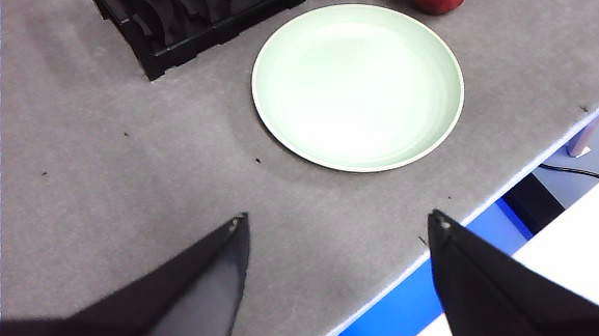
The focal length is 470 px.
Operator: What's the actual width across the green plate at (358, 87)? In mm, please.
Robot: 199mm
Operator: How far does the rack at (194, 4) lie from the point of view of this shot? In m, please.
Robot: 0.507m
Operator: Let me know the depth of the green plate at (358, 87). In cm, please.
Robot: 47.0cm
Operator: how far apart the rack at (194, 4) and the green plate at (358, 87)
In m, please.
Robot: 0.201m
